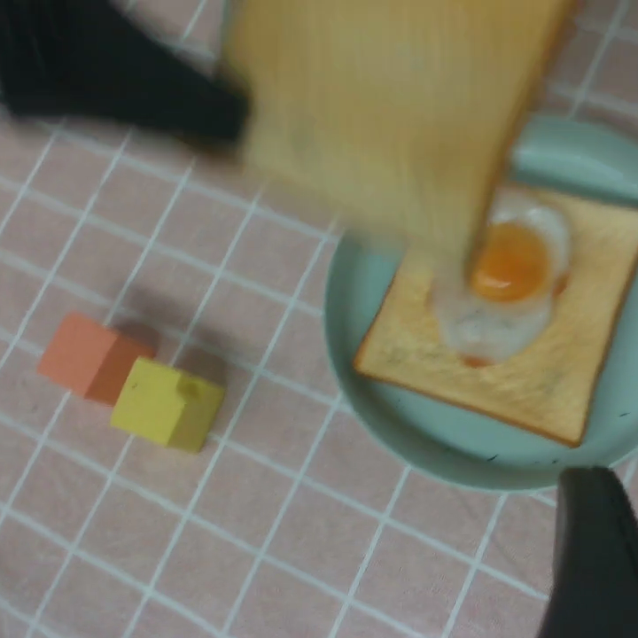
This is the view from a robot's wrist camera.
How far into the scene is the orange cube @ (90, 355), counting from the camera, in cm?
Looks like 41.2 centimetres.
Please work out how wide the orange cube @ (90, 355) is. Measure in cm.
Maybe 4.3 centimetres.
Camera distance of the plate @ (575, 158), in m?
Maybe 0.410 metres.
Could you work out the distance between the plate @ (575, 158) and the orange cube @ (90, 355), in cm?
It comes to 26.7 centimetres.
